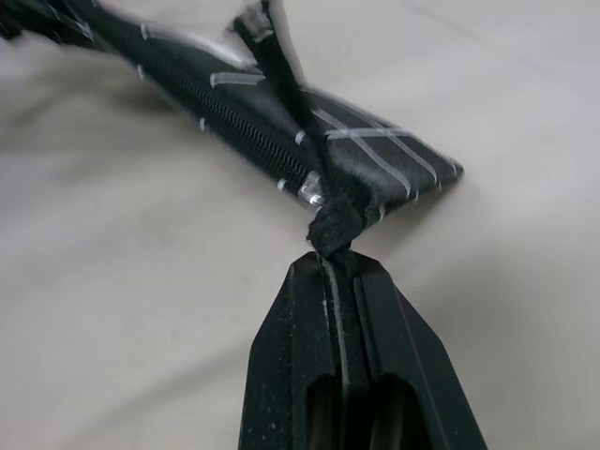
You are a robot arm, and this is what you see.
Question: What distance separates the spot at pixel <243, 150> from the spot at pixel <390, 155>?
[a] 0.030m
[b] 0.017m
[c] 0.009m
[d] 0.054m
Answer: d

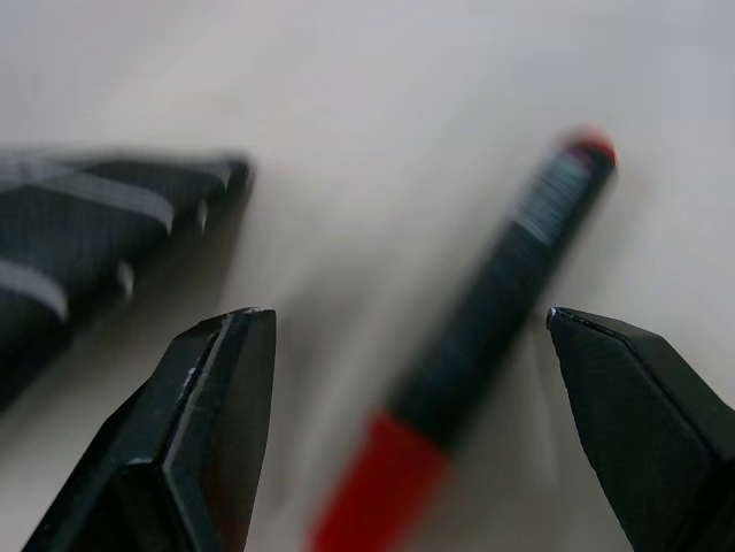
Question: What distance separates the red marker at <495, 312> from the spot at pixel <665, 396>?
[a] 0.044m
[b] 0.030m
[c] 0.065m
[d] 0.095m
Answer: a

